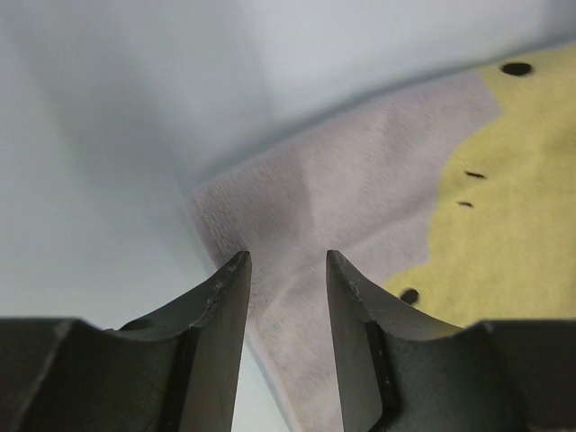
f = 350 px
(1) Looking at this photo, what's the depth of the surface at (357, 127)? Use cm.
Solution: 17.1 cm
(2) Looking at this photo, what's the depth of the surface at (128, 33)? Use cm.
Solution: 13.8 cm
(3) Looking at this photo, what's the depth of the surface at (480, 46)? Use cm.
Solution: 17.6 cm
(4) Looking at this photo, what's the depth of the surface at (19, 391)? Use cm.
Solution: 3.2 cm
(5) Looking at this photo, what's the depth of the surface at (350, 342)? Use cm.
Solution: 8.8 cm
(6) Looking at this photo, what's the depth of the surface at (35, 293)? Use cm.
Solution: 15.5 cm
